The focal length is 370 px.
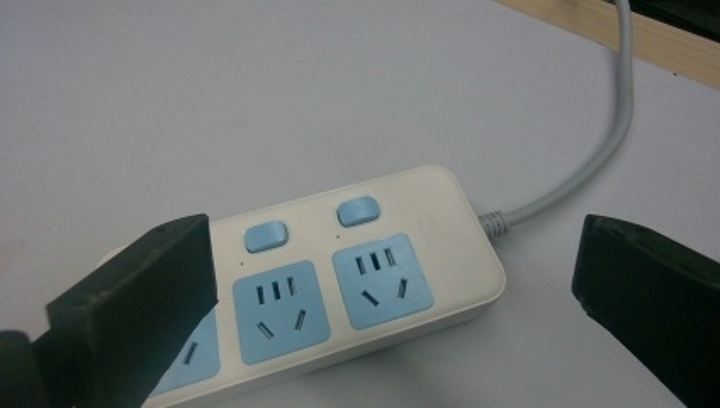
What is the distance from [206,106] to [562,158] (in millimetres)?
227

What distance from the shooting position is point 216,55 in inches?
10.77

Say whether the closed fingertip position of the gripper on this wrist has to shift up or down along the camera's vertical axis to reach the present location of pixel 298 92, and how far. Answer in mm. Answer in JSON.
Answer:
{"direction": "up", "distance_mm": 82}

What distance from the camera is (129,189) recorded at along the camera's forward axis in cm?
21.3

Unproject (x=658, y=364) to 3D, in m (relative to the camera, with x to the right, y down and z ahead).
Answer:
(0.058, 0.031, 0.071)

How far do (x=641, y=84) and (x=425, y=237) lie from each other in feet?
0.669

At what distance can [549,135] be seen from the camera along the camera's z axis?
0.225m

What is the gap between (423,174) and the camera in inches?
6.98

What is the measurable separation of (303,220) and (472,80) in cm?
16.2

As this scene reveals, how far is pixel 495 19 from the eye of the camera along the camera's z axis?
286 millimetres

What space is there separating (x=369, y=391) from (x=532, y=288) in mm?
90

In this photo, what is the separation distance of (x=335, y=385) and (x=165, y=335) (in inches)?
4.04

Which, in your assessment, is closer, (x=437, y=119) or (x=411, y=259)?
(x=411, y=259)

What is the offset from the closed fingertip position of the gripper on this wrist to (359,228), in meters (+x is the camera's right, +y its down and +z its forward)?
(-0.009, 0.005, 0.051)

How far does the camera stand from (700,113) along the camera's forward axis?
0.230 metres

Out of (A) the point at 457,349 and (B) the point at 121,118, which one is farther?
(B) the point at 121,118

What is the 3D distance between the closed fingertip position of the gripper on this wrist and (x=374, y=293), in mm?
46

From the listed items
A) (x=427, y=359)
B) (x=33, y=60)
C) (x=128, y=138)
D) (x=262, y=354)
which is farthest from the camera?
(x=33, y=60)

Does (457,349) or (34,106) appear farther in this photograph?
(34,106)

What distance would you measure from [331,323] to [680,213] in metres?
0.193

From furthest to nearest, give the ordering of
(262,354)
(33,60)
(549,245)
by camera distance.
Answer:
(33,60), (549,245), (262,354)

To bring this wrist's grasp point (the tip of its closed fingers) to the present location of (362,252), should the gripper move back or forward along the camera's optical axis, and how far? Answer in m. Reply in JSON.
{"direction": "forward", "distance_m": 0.045}

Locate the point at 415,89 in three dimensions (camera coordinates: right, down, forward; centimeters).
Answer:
(3.8, -7.7, 24.9)

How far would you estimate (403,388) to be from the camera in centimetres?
15.6

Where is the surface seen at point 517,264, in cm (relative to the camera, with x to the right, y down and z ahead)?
(7.8, 3.0, 18.3)

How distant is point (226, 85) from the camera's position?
0.840ft

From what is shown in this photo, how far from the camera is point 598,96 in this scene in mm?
240
